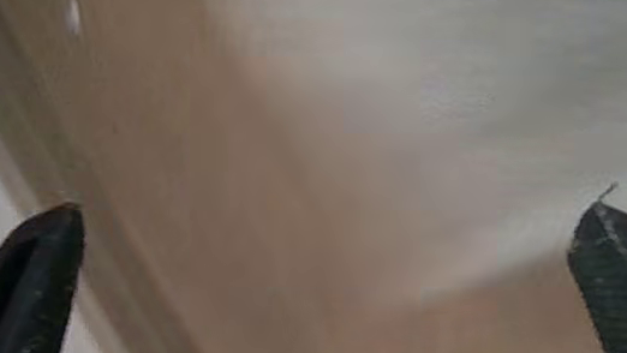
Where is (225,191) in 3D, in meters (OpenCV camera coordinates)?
(-0.065, 0.011, 0.559)

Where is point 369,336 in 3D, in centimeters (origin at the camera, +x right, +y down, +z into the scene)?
(3.6, 10.6, 50.6)

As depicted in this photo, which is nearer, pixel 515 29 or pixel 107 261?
pixel 515 29

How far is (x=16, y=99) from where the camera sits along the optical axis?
63.9 cm

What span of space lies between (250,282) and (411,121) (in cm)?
24.3

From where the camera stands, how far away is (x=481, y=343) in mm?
428

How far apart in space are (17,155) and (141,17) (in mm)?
179

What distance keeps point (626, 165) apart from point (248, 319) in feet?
1.214

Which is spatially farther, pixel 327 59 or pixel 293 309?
pixel 293 309

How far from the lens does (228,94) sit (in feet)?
1.653

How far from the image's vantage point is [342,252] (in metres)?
0.488

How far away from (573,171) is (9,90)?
47.9 cm

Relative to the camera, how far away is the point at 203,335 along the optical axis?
65.8cm

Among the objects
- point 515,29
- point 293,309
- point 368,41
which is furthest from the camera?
point 293,309

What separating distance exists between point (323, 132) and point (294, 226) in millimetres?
89

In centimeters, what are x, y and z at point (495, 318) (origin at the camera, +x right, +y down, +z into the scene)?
(9.5, 7.6, 41.0)

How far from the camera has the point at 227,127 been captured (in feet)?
1.709

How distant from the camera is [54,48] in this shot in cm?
65.2

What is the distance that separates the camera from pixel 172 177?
0.607 m

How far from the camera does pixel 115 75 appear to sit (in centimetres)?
60.3

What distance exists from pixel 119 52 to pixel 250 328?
0.777ft

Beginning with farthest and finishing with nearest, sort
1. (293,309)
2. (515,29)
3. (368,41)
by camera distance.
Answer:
(293,309) > (368,41) > (515,29)

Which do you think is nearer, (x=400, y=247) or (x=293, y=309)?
(x=400, y=247)
